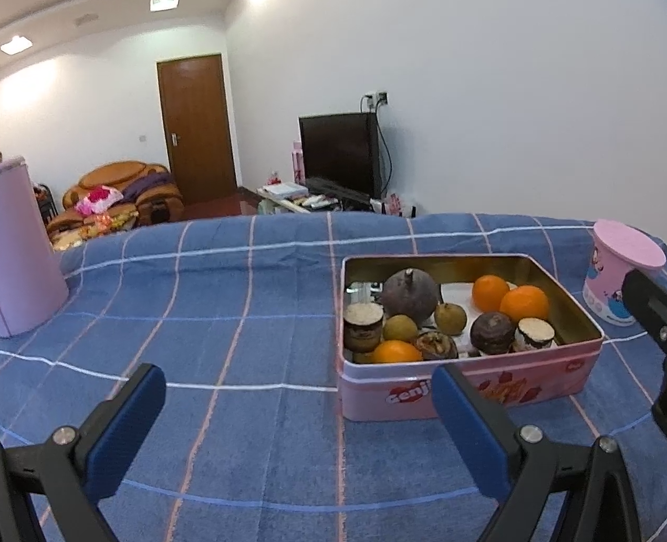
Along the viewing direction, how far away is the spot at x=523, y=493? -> Roughly 4.5 cm.
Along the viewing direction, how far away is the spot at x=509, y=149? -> Roughly 101.3 cm.
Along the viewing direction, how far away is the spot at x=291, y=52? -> Roughly 214.2 cm.
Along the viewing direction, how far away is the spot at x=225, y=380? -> Roughly 22.3 cm.
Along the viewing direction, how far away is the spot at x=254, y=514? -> Roughly 12.8 cm.
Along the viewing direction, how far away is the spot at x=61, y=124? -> Roughly 261.7 cm.
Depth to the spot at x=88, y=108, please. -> That's 277.8 cm.
